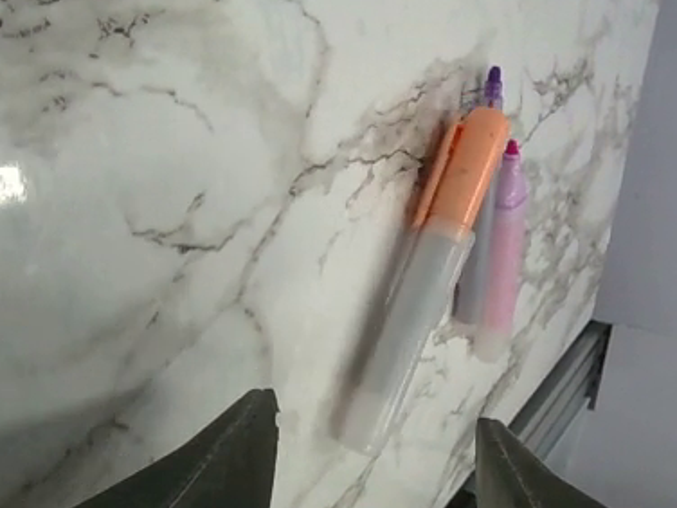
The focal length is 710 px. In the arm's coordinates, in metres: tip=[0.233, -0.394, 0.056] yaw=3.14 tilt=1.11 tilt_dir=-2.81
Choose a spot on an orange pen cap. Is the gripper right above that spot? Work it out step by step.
Orange pen cap: pixel (472, 143)
Spot straight below the gripper: (217, 381)
Error right in the image ~ 0.116 m
Error up in the image ~ 0.027 m
Image right, in the arm's axes = (cos(yaw), sin(yaw)) = (cos(3.14), sin(3.14)) = (-1.000, 0.002)
Image up, in the arm's axes = (-sin(yaw), cos(yaw)) = (-0.002, -1.000)
Move = error right * image right + error up * image up = 0.116 * (-1.000, 0.002) + 0.027 * (-0.002, -1.000) = (-0.116, -0.027) m
New position = tip + move = (0.233, -0.394) + (-0.116, -0.027) = (0.117, -0.421) m
Distance to move = sqrt((-0.116)**2 + (-0.027)**2) = 0.119 m
Lined up (within 0.02 m)? 0.119 >= 0.02, so no
